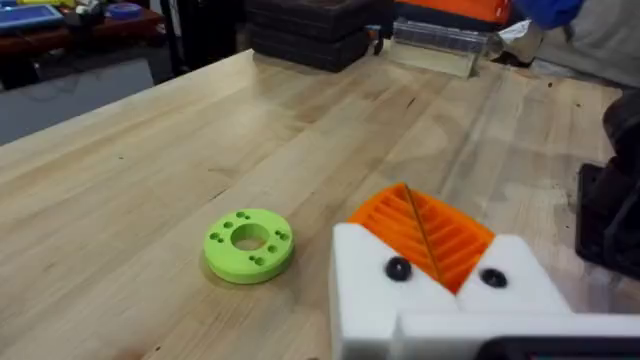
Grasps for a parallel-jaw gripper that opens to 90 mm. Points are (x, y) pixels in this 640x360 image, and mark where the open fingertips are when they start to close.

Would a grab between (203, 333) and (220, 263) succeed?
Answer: No

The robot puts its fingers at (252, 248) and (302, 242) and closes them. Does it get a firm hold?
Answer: Yes

